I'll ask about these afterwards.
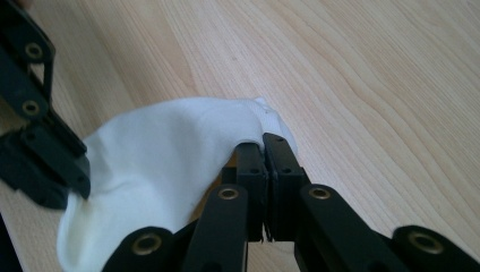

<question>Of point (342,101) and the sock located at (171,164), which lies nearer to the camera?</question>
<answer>The sock located at (171,164)</answer>
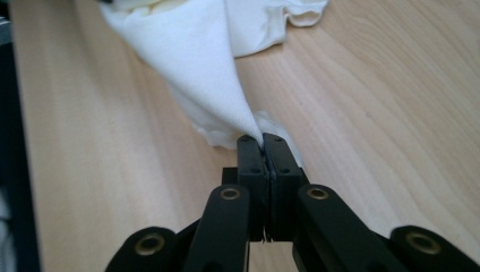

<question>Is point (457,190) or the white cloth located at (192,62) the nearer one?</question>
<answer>The white cloth located at (192,62)</answer>
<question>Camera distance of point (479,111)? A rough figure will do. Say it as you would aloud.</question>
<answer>Eighteen centimetres</answer>
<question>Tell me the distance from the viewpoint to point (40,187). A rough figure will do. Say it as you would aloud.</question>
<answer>Sixteen centimetres</answer>
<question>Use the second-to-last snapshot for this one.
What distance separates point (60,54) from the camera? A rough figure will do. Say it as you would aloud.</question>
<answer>Sixteen centimetres</answer>
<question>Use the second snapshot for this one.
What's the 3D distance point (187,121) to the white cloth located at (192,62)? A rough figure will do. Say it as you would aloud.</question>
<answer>Eight centimetres</answer>
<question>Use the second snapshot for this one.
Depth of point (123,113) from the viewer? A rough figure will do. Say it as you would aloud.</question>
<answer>Eighteen centimetres</answer>
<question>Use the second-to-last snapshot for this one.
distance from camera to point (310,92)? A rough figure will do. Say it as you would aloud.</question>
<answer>Eighteen centimetres</answer>
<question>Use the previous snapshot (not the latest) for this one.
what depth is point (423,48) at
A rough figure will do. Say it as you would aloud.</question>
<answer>Twenty-one centimetres</answer>
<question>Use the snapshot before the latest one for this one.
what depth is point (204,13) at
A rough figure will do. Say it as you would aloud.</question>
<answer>Nineteen centimetres</answer>
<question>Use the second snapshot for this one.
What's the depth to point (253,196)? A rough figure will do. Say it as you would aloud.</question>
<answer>Eight centimetres</answer>
